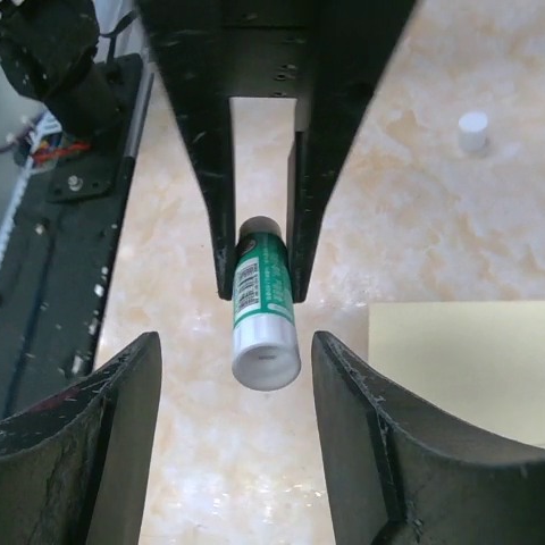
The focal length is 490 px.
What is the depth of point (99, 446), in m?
0.083
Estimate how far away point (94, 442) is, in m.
0.081
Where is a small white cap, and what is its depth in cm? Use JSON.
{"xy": [471, 125], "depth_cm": 34.8}
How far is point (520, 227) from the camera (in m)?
0.319
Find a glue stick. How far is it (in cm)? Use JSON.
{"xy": [265, 326], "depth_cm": 14.1}
